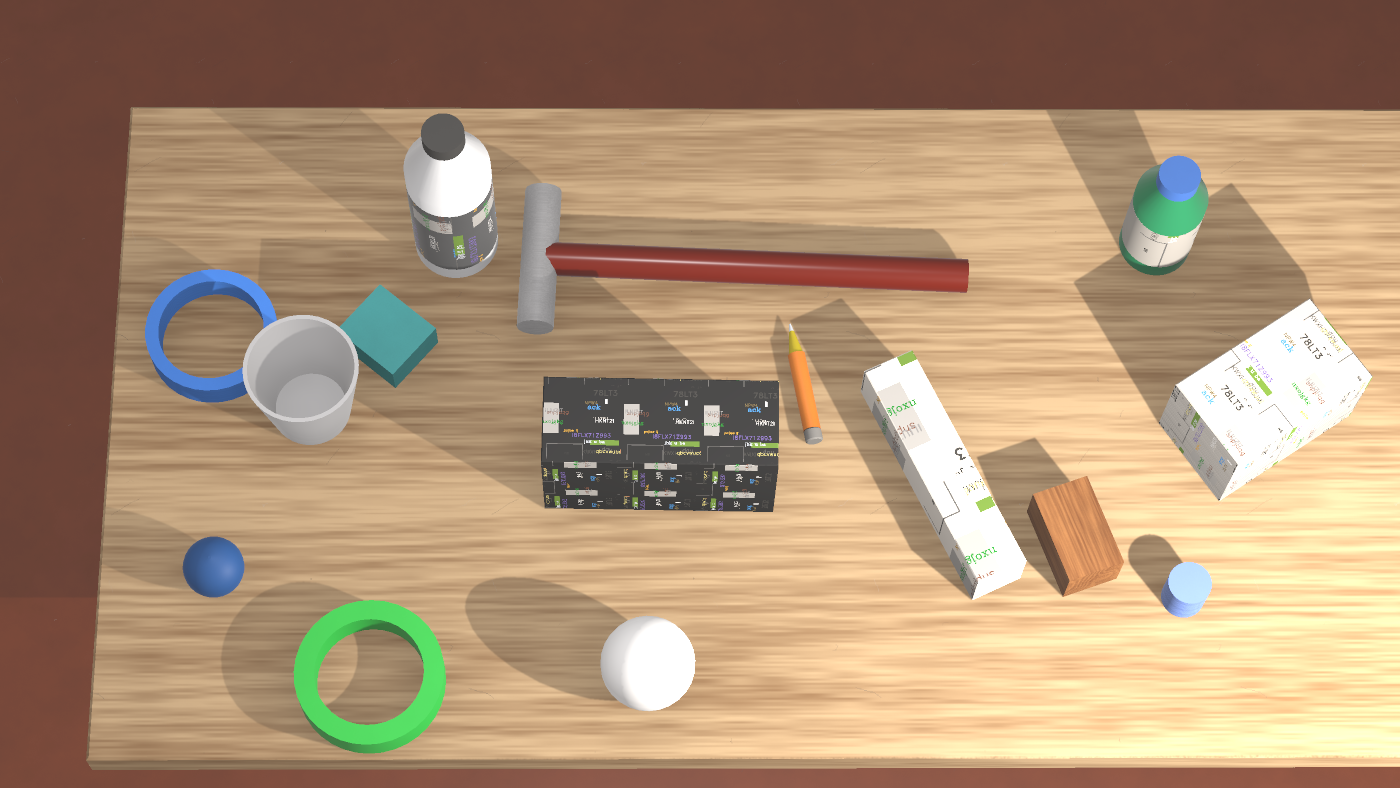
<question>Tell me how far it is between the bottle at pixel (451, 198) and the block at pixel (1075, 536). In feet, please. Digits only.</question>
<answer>1.6</answer>
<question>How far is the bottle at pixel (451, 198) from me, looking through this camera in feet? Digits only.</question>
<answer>7.0</answer>
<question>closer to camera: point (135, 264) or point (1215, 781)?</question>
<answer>point (135, 264)</answer>
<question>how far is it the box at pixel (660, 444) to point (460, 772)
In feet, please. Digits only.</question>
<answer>2.4</answer>
